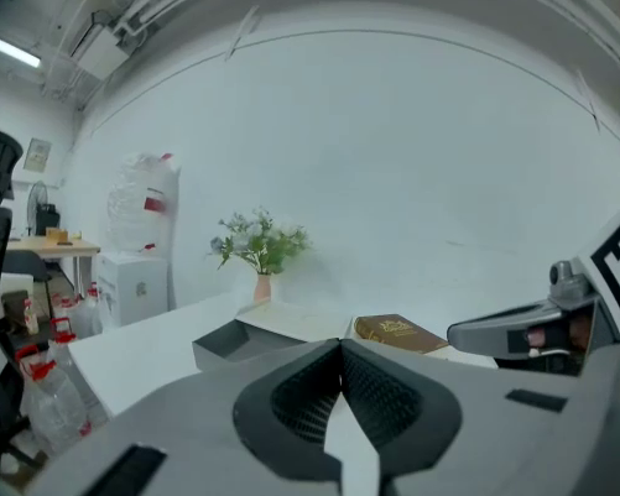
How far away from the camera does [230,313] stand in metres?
0.58

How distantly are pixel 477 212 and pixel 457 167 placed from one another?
0.19 metres

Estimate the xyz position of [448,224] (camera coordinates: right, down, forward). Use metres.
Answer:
(0.499, -0.087, 0.564)

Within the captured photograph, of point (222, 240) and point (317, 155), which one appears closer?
point (222, 240)

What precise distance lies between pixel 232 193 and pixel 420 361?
890 mm

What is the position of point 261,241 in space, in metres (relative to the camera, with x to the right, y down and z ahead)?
(-0.138, -0.017, 0.536)

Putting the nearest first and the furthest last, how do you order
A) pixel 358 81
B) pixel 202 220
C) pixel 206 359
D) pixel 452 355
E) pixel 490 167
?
pixel 206 359
pixel 452 355
pixel 490 167
pixel 358 81
pixel 202 220

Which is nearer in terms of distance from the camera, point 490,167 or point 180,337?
point 180,337

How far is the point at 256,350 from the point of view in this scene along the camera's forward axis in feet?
1.27

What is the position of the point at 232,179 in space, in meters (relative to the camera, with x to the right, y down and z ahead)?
(-0.358, -0.305, 0.809)

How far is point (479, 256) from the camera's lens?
1.743ft

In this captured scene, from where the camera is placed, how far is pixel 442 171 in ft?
1.84

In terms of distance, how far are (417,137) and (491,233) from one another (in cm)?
47.4

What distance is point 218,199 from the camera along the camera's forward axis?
0.83 m

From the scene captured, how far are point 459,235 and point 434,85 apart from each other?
2.205 feet

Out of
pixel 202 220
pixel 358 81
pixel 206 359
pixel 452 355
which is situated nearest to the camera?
pixel 206 359

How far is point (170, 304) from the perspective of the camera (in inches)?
37.05

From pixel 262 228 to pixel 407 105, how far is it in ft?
2.44

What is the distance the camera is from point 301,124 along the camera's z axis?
714mm

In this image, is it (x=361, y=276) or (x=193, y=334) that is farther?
(x=361, y=276)

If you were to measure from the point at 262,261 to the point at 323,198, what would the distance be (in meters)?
0.32

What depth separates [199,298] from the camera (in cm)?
87.6

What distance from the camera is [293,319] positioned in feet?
1.39
